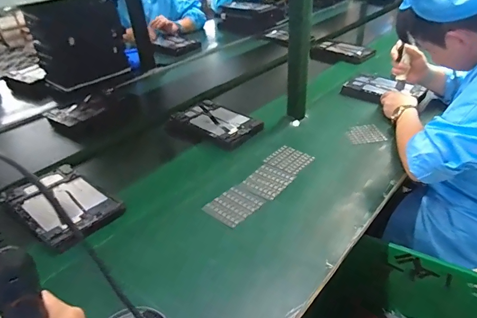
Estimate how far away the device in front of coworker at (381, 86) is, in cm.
115.6
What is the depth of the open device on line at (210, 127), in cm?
101.0
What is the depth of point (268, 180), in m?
0.830
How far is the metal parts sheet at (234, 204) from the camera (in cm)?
76.9
